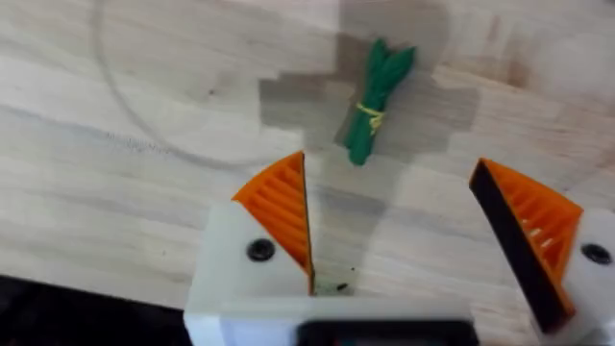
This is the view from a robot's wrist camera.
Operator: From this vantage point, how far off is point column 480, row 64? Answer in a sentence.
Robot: In this image, the depth of point column 480, row 64 is roughly 10.2 inches.
